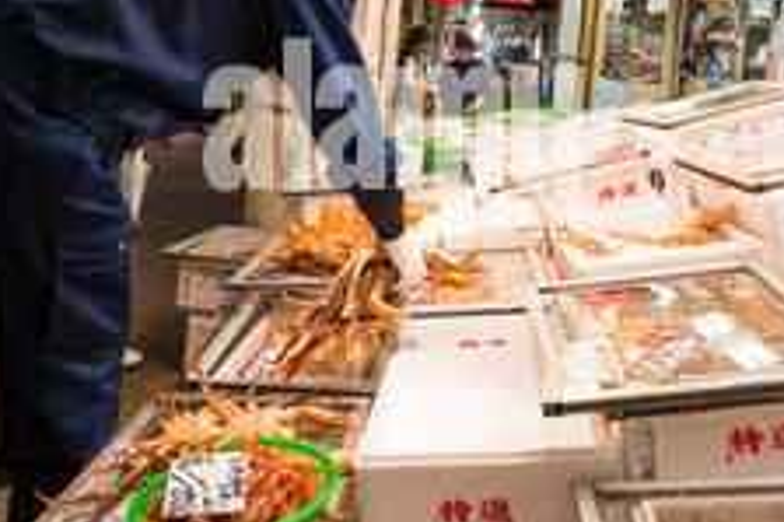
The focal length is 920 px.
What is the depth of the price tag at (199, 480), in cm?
166.3
